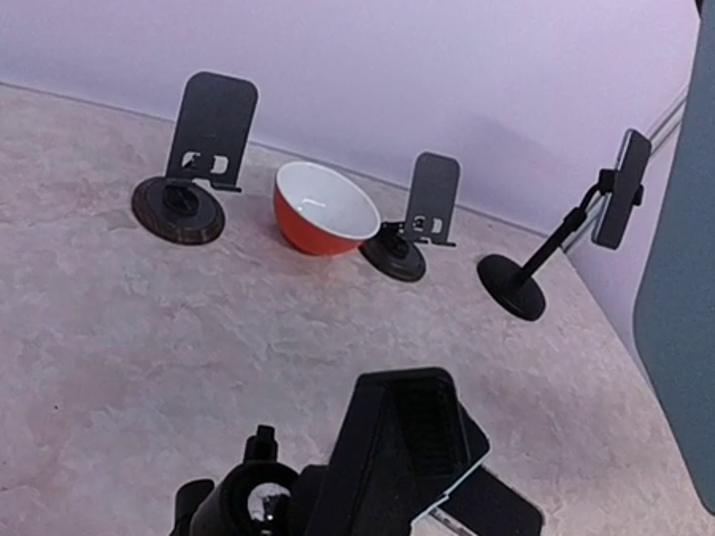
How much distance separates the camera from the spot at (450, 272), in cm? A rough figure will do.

It's roughly 70 cm from the lens.

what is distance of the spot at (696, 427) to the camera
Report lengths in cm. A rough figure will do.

It's 11 cm away.

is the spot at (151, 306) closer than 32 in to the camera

yes

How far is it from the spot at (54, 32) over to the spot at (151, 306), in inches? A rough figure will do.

Roughly 14 in.

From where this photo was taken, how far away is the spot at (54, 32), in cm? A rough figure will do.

About 53 cm from the camera.

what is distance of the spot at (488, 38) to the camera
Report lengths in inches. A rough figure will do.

That's 27 in.

